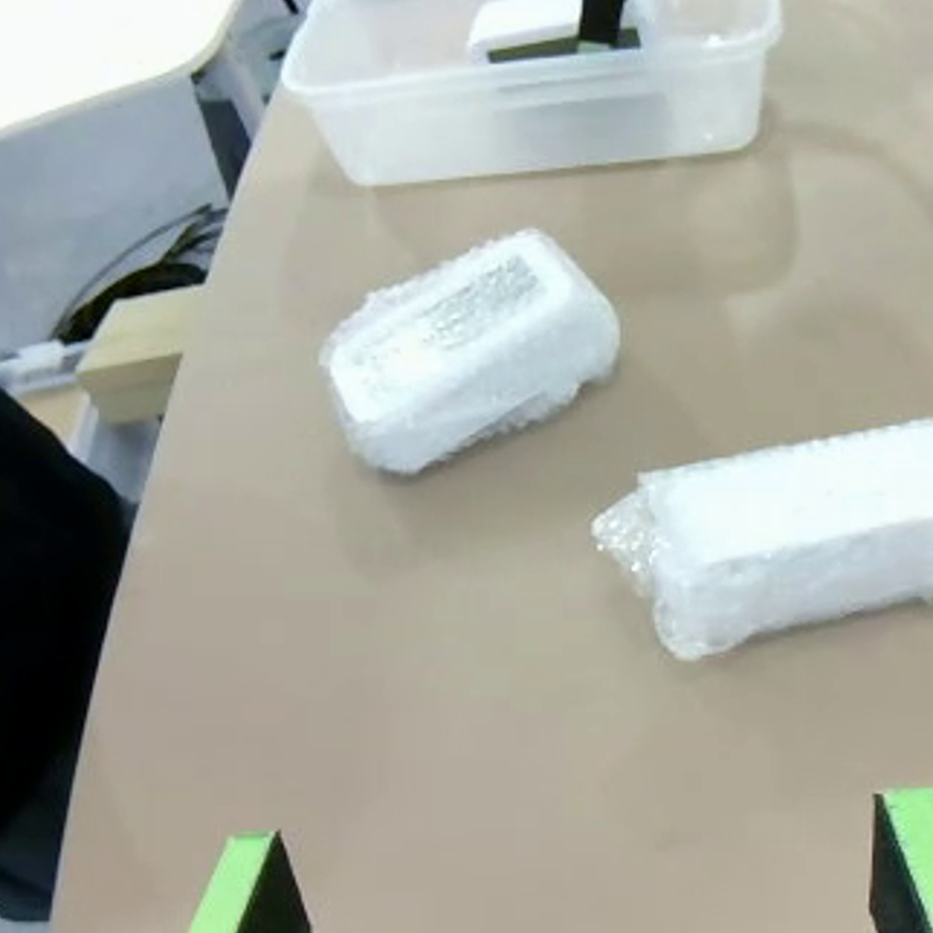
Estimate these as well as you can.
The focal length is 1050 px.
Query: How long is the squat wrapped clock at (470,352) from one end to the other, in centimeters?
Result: 15.1
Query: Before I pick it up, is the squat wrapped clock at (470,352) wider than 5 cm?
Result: yes
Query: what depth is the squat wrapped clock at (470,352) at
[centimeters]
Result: 53.1
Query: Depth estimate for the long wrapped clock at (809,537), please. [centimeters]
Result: 43.0
